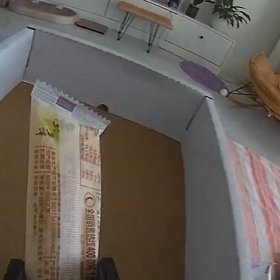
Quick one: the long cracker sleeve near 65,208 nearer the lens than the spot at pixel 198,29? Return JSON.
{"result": true}
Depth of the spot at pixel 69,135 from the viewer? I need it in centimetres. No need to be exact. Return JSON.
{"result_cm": 12}
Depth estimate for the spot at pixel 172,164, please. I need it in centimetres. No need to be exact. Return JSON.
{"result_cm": 45}
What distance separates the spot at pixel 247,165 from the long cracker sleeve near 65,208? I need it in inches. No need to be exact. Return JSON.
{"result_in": 21}
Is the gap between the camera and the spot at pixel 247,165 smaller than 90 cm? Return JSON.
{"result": true}
